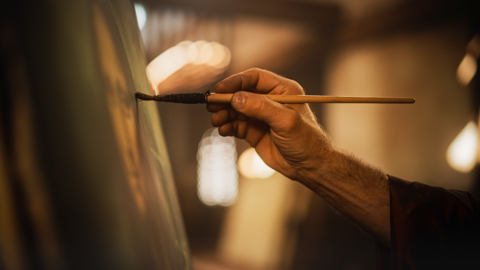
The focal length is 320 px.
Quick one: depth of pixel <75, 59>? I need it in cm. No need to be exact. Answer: It's about 21 centimeters away.
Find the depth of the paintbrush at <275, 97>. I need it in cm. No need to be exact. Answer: I'd estimate 38 centimeters.
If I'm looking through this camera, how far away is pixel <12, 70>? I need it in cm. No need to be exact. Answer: 18 centimeters.
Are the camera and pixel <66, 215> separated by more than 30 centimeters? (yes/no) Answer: no
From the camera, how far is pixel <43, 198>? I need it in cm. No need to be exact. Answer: Maybe 18 centimeters.
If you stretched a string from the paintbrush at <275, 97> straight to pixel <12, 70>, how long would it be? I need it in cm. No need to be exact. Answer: Looks like 27 centimeters.
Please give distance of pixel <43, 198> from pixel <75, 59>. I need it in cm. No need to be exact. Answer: About 9 centimeters.
